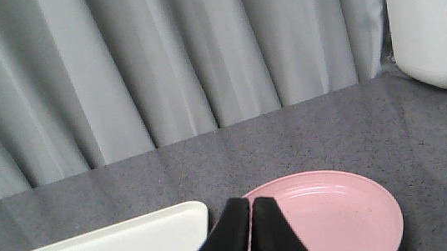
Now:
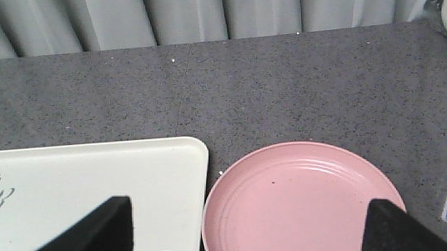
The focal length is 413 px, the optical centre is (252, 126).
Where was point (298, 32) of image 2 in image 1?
[278, 109]
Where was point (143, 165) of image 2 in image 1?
[148, 235]
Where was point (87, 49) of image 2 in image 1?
[94, 167]
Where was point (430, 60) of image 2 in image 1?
[398, 98]
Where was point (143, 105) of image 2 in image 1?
[145, 193]
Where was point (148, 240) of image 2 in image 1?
out of view
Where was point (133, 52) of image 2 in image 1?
[134, 159]
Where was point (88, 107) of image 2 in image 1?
[96, 208]
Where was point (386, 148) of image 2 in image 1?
[372, 167]
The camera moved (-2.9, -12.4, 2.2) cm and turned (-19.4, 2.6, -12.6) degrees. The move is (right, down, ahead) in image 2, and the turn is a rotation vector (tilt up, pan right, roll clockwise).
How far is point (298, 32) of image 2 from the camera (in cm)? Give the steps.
Same point in image 1: (278, 109)
Lens distortion: small
Corrected for the turn = (278, 109) rotated by (19.4, -2.6, 12.6) degrees = (280, -33)
Disparity in y = -33 - 32 = -65 px
Pixels from centre = -33 - 126 = -159 px
Depth = (focal length * move down - pixels from centre * move ahead) / disparity = (413 * (-12.4) - (-159) * 2.2) / (-65) = (-5121.2 - (-349.8)) / (-65) = -4771.4 / (-65) = 73.4 cm
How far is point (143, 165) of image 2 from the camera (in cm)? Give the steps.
Same point in image 1: (148, 235)
Lens distortion: small
Corrected for the turn = (148, 235) rotated by (19.4, -2.6, 12.6) degrees = (124, 67)
Disparity in y = 67 - 165 = -98 px
Pixels from centre = 67 - 126 = -59 px
Depth = (focal length * move down - pixels from centre * move ahead) / disparity = (413 * (-12.4) - (-59) * 2.2) / (-98) = (-5121.2 - (-129.8)) / (-98) = -4991.4 / (-98) = 50.9 cm
